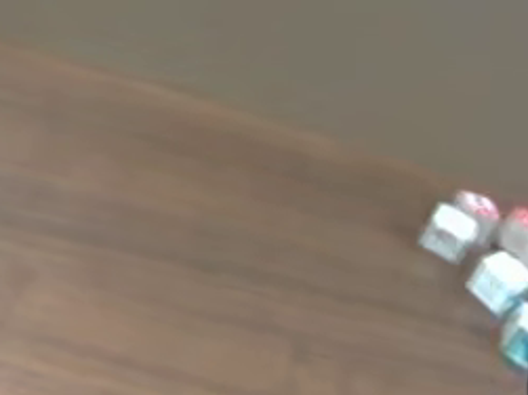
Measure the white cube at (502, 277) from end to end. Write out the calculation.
True size ≈ 4.0 cm
Endpoints: (481, 299), (518, 262)
Size in pixels = √((518 - 481)² + (299 - 262)²) = 52 px
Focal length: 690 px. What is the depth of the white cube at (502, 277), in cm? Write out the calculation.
Depth = focal length × true size / size in pixels = 690 × 4.0 / 52 = 53.1 cm
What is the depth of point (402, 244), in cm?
54.6
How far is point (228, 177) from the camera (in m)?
0.557
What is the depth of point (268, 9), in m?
0.615
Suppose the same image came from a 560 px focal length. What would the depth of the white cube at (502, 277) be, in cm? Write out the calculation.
Depth = focal length × true size / size in pixels = 560 × 4.0 / 52 = 43.1 cm
